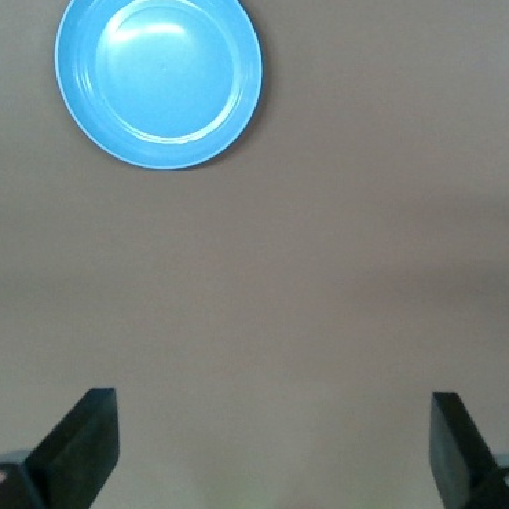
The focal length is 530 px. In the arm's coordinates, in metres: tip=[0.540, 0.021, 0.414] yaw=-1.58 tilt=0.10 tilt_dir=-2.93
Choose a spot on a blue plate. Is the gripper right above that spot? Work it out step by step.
Blue plate: at (156, 50)
Going straight down, the gripper lands at: (291, 185)
Error right in the picture ~ -0.131 m
Error up in the picture ~ 0.139 m
Picture right, in the arm's axes = (cos(yaw), sin(yaw)) = (cos(-1.58), sin(-1.58)) = (-0.009, -1.000)
Picture up, in the arm's axes = (-sin(yaw), cos(yaw)) = (1.000, -0.009)
Move = error right * picture right + error up * picture up = -0.131 * (-0.009, -1.000) + 0.139 * (1.000, -0.009) = (0.140, 0.130) m
New position = tip + move = (0.540, 0.021) + (0.140, 0.130) = (0.680, 0.151) m
Length of the move = sqrt(0.140**2 + 0.130**2) = 0.191 m
Lined up (within 0.02 m)? 0.191 >= 0.02, so no
